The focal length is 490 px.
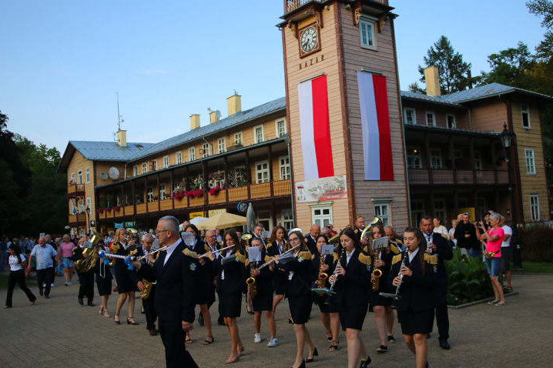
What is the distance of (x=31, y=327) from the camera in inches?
429

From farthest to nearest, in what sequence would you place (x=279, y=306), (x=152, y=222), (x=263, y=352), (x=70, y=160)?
(x=70, y=160) > (x=152, y=222) > (x=279, y=306) > (x=263, y=352)

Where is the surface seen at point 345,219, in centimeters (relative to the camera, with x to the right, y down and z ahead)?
(330, 171, 2344)

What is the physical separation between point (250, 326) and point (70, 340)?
3.51 m

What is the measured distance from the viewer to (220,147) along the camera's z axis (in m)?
37.2

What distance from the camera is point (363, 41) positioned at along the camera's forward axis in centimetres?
2504

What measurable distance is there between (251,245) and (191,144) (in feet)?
109

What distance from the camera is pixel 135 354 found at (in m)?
7.97

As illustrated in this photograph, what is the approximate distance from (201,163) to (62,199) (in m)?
35.5

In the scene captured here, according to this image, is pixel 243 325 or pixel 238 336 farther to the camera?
pixel 243 325

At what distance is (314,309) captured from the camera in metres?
12.0

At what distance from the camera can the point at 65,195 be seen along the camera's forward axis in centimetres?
6464

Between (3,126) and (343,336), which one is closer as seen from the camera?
(343,336)

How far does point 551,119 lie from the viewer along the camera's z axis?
42.7 meters

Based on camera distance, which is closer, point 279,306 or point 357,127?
point 279,306

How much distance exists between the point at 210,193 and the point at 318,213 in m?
10.0

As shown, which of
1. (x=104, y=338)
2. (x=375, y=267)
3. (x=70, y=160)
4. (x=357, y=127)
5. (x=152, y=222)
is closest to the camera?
(x=375, y=267)

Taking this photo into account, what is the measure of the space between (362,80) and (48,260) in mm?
16465

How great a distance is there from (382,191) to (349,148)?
9.78 feet

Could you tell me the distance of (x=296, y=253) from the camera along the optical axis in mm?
7142

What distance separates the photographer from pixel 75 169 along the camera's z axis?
2129 inches

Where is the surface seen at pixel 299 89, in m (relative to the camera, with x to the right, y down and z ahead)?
(1.20, -4.99, 25.87)

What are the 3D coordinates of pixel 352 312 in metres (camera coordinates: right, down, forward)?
(0.92, 1.57, 5.95)
